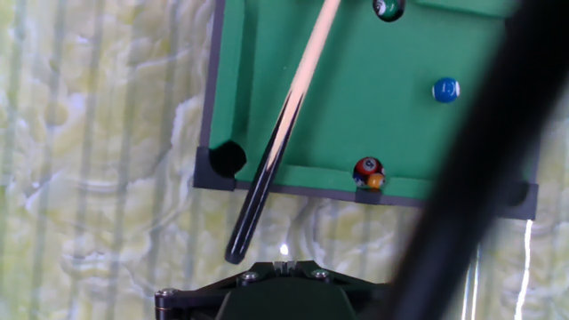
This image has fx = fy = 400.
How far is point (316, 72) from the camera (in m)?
0.408
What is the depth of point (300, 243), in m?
0.467
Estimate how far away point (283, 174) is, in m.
0.391
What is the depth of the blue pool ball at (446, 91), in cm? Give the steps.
Real size ≈ 2.5 cm
Edges: (446, 77), (446, 102)
Size in the image = 102 - 77 = 25 px
Depth = focal length · real size / size in the image = 400 · 2.5 / 25 = 40.0 cm
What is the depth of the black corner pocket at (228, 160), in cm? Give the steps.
Real size ≈ 3.0 cm
Edges: (221, 146), (235, 173)
Size in the image = √((235 - 221)² + (173 - 146)²) = 30 px
Depth = focal length · real size / size in the image = 400 · 3.0 / 30 = 40.0 cm
